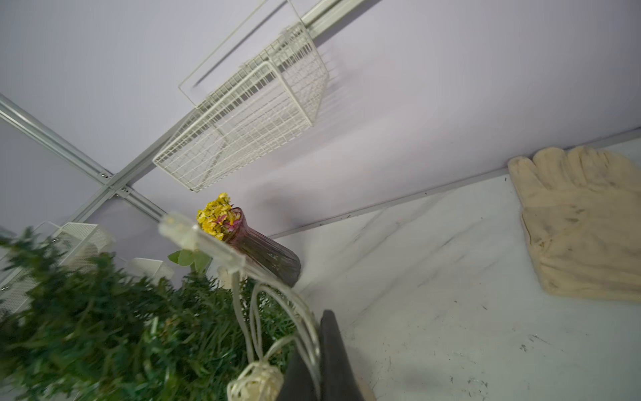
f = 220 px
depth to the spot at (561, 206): 342 mm
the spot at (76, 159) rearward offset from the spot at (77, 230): 84 mm
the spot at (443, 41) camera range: 338 mm
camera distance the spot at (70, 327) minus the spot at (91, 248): -395 mm
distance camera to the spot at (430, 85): 381 mm
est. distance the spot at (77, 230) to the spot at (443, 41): 865 mm
